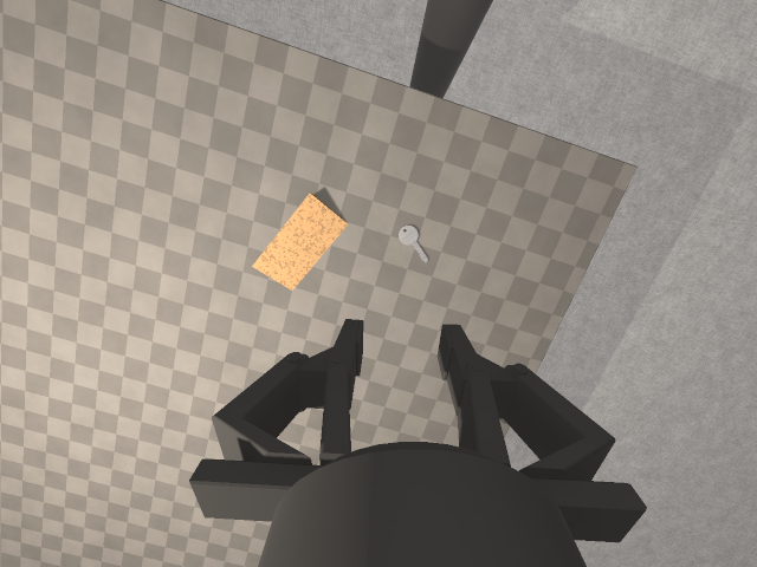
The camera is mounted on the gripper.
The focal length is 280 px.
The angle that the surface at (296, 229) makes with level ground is 21 deg.
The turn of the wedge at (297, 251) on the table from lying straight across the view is 49 deg.
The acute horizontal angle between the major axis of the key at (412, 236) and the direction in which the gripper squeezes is 43 deg.
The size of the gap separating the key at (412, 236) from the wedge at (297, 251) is 66 millimetres.
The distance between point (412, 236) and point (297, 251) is 150 millimetres.
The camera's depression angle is 77 deg.
